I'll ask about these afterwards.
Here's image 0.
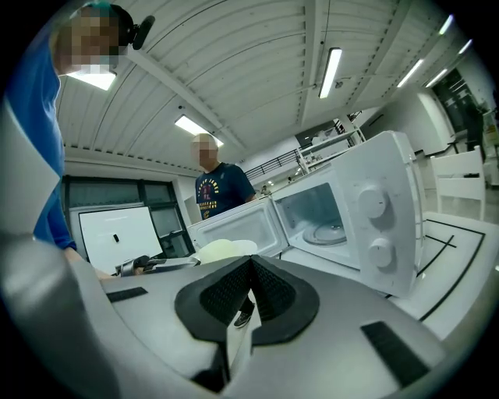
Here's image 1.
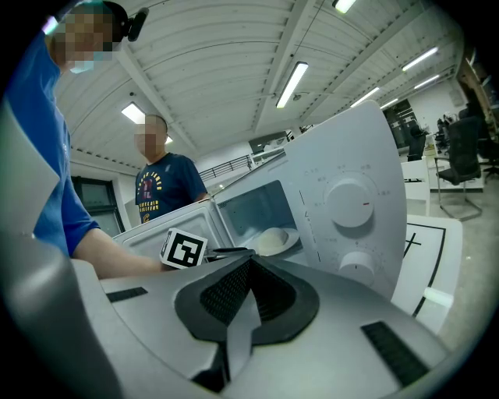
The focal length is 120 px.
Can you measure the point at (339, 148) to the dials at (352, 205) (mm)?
47
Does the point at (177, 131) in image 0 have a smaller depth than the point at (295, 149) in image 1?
no
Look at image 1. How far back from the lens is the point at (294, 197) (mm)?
166
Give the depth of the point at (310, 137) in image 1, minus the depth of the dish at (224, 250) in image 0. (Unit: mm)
-117
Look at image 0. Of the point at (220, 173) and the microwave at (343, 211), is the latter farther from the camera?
no
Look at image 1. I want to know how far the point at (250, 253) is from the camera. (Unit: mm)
261
